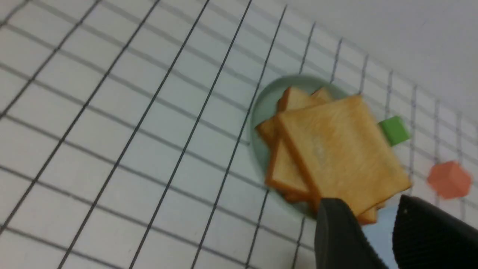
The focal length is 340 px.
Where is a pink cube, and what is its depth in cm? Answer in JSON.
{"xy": [449, 178], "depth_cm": 42.8}
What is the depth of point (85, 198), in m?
0.270
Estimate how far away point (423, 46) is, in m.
0.472
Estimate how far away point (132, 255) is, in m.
0.270
